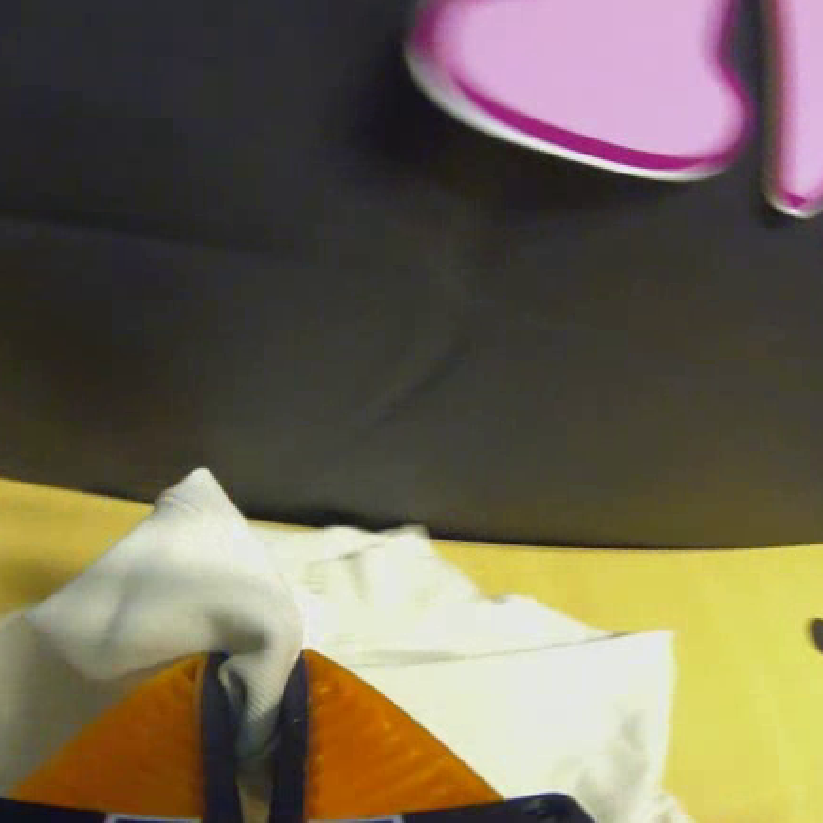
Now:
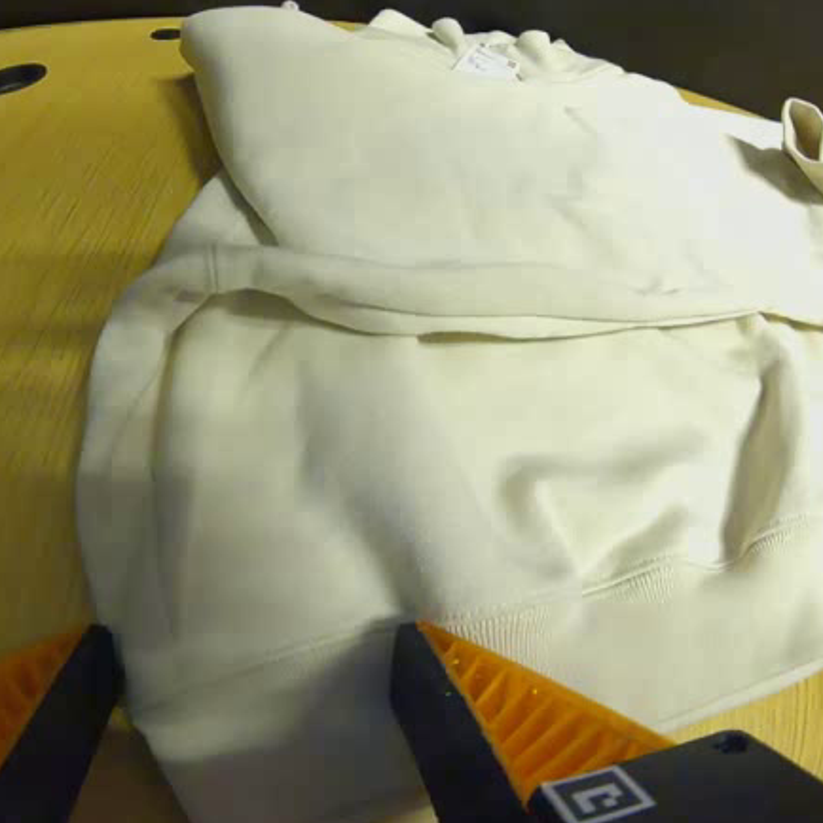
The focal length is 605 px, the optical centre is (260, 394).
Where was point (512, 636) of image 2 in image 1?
out of view
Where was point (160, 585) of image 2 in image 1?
out of view
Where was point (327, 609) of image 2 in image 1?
out of view
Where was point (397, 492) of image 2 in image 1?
out of view
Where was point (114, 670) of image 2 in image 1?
out of view
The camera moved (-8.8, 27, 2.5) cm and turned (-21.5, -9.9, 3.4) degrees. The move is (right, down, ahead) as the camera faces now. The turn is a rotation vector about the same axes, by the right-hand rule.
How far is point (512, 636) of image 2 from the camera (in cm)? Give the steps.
Same point in image 1: out of view, so can't triangulate
Depth by eye: about 13.9 cm
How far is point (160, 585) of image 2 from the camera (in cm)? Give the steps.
Same point in image 1: out of view, so can't triangulate
Depth by eye: about 15.4 cm
